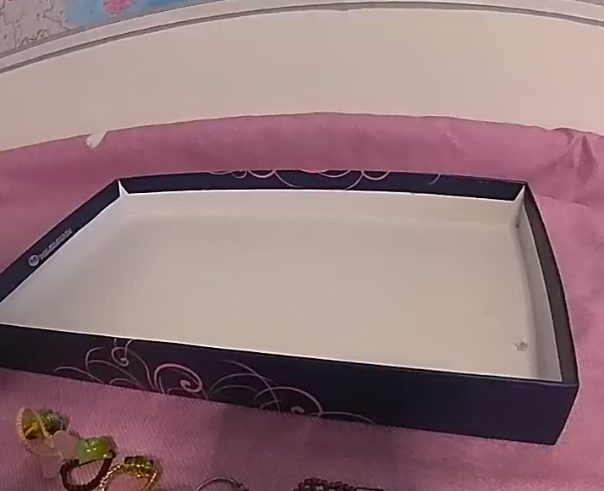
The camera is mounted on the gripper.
**Question:** Can you tell me whether the point at (x=81, y=234) or the point at (x=133, y=164) is closer to the camera? Use a full sentence.
**Answer:** Between the point at (x=81, y=234) and the point at (x=133, y=164), the one more in the foreground is the point at (x=81, y=234).

**Question:** Please tell me the depth of the point at (x=463, y=40) as seen from the camera. (in inches) Use a full sentence.
**Answer:** Relative to the camera, the point at (x=463, y=40) sits at a depth of 14.8 inches.

**Question:** From where the camera stands, is the point at (x=346, y=417) or the point at (x=39, y=178) closer? Use a full sentence.
**Answer:** Between the point at (x=346, y=417) and the point at (x=39, y=178), the lens is nearest to the point at (x=346, y=417).

